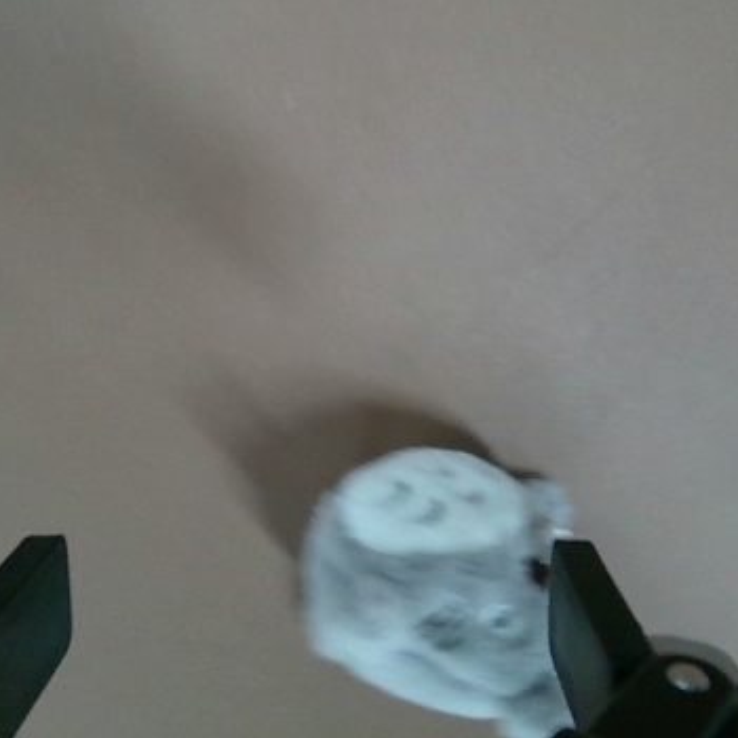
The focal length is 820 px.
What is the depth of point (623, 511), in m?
0.310
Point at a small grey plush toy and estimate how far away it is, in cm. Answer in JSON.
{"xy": [426, 542], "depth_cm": 24.0}
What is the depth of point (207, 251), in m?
0.269
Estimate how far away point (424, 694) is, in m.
0.234
